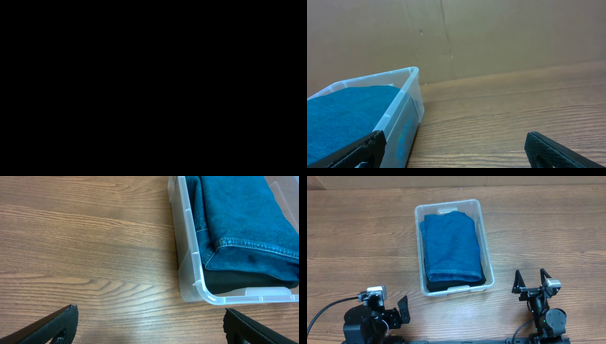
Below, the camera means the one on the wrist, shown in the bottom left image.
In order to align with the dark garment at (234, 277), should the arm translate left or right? Right, I think.
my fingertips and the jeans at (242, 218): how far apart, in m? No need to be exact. I estimate 0.25 metres.
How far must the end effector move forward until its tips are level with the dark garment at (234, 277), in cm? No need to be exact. Approx. 16 centimetres.
